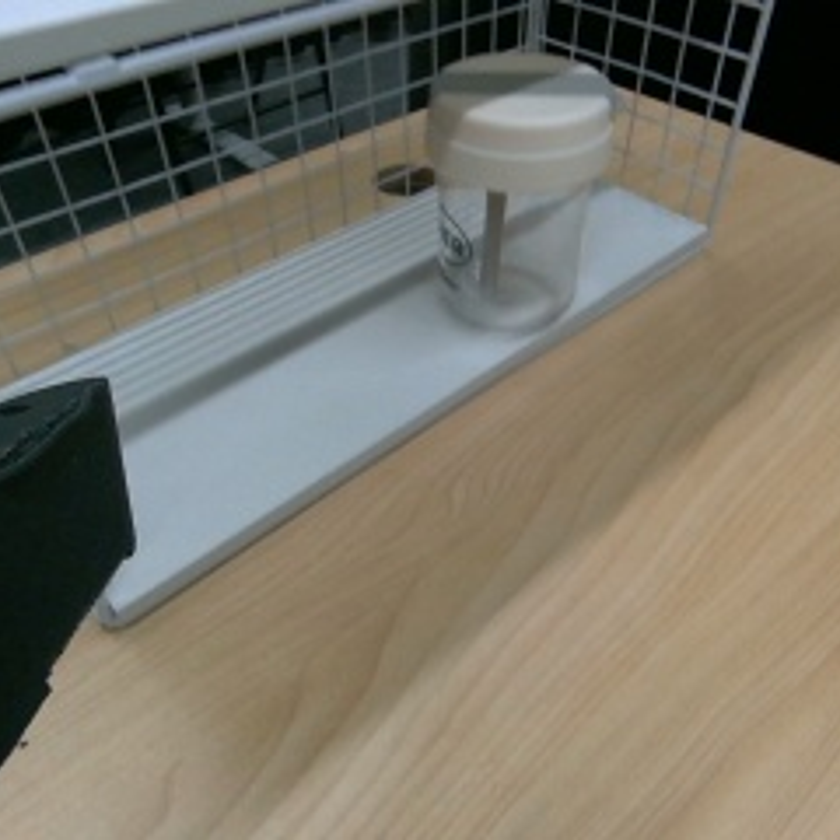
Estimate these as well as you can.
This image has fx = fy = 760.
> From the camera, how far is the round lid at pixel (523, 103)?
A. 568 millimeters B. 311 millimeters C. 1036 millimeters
B.
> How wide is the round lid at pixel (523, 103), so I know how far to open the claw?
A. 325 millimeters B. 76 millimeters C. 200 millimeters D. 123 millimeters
B.
